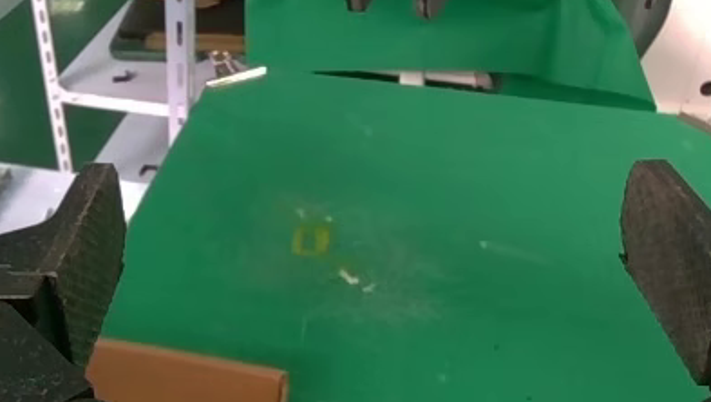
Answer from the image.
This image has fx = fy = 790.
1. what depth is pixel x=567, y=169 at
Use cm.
81.5
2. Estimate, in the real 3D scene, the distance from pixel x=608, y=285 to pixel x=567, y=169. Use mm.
166
